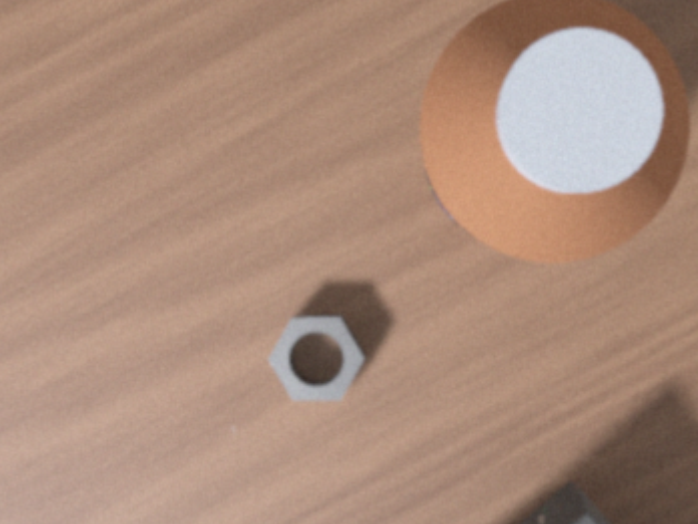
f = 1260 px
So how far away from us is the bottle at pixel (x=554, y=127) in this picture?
About 9.1 in.
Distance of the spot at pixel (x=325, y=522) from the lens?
About 15.9 in.
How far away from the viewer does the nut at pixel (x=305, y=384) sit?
About 15.3 in.
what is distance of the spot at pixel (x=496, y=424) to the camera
About 15.7 in.
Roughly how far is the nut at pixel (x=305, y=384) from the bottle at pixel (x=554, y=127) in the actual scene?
About 7.0 in.
